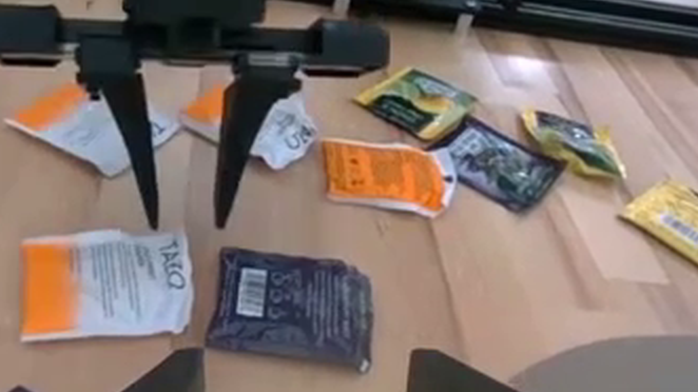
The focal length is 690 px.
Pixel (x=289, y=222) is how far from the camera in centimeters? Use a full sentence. Pixel (x=289, y=222) lies at roughly 37.2 cm from the camera.
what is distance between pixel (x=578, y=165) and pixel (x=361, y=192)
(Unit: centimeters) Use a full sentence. The 3D distance between pixel (x=578, y=165) and pixel (x=361, y=192) comes to 16.4 cm.
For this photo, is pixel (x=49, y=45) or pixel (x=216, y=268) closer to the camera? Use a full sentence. Comparing how far pixel (x=49, y=45) and pixel (x=216, y=268) are from the camera, the nearer is pixel (x=49, y=45).
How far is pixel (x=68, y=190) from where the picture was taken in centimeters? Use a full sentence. In this image, the depth of pixel (x=68, y=190) is roughly 35.0 cm.
